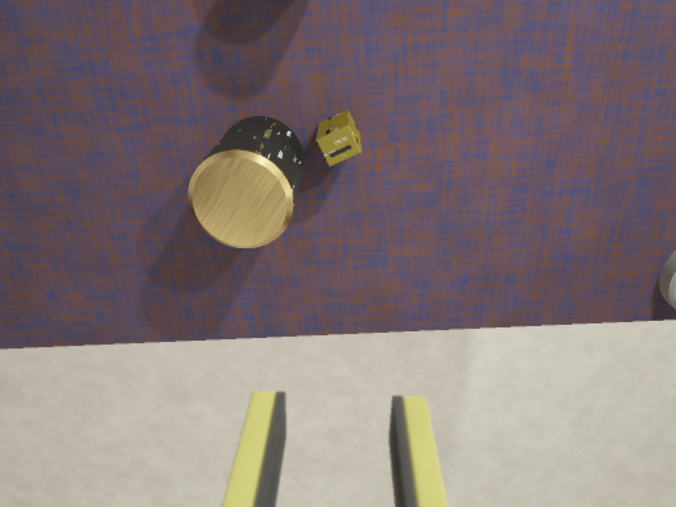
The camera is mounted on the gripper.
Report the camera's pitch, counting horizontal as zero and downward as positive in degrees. 62°
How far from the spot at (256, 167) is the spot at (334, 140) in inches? 3 inches
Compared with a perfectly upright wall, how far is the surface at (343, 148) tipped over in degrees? 90°
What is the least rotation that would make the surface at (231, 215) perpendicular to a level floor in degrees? 90°
